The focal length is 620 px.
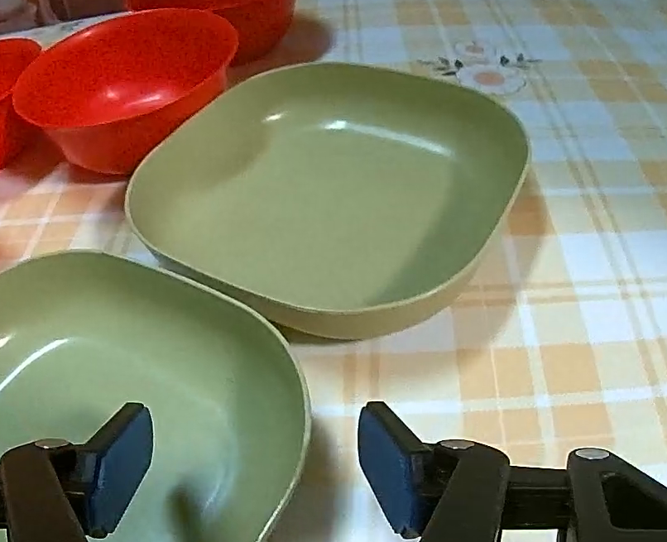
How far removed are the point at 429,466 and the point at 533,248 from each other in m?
0.163

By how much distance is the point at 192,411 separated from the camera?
186 millimetres

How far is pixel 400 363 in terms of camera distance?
0.212 metres

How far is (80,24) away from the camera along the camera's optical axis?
478 millimetres

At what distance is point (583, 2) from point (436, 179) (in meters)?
0.272

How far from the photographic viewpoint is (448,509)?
77 millimetres

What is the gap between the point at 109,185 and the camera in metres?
0.298

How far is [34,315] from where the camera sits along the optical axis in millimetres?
199

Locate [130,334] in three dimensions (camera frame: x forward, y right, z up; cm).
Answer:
(19.6, -6.7, -2.1)

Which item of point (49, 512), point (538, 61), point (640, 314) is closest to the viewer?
point (49, 512)

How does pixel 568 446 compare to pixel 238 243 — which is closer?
pixel 568 446

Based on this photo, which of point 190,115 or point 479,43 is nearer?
point 190,115

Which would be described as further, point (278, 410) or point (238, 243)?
point (238, 243)

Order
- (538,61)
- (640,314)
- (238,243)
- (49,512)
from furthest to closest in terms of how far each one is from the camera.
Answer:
(538,61) > (238,243) > (640,314) > (49,512)

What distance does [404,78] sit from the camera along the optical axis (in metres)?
0.287

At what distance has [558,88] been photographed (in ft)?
1.085

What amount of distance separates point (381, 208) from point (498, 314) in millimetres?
72

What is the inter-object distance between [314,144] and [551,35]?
8.00 inches

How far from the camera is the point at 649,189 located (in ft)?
0.865

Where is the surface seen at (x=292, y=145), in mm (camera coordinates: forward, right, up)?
(301, -20, 62)

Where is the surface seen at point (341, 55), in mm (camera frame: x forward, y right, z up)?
(375, 7, 135)

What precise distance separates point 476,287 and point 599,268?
0.054m

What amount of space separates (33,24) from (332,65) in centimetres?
47.7
